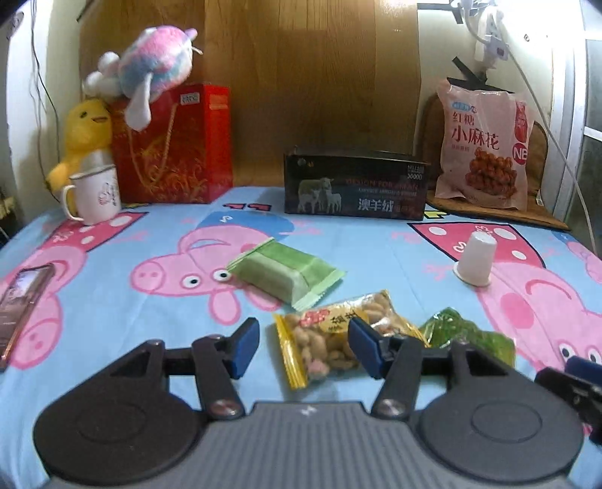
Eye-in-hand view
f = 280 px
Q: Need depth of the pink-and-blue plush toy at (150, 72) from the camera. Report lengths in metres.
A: That's 0.311 metres.
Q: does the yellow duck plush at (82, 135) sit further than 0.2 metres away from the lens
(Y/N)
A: Y
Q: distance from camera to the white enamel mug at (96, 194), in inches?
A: Its depth is about 13.4 inches.
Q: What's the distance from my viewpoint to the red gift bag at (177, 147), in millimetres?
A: Somewhere near 389 millimetres.
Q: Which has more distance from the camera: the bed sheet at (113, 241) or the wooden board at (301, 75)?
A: I think the wooden board.
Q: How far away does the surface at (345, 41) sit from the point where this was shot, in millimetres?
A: I'd say 394 millimetres.
